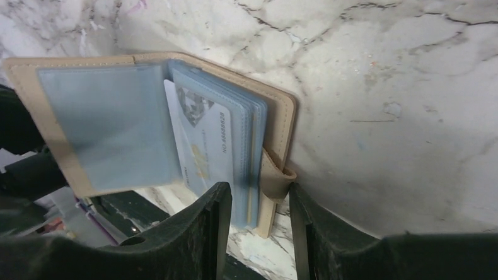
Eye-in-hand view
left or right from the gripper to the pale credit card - Left
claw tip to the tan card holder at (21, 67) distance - 13.1 cm
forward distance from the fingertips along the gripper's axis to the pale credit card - 2.9 cm
